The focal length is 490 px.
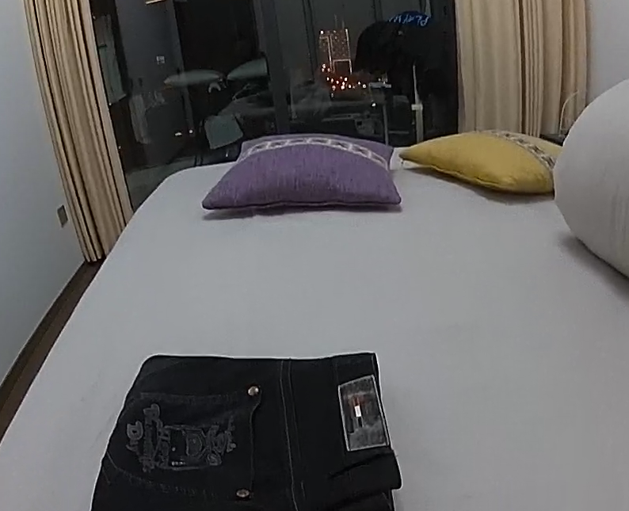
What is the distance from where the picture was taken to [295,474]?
0.347 metres

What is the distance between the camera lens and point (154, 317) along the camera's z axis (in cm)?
63.7

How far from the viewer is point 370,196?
104.6 centimetres

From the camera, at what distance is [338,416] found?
0.407 m

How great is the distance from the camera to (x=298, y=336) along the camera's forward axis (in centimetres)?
57.7

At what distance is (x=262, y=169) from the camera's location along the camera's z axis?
1087mm

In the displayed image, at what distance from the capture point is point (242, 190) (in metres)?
1.063

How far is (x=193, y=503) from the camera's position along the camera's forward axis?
1.035 ft
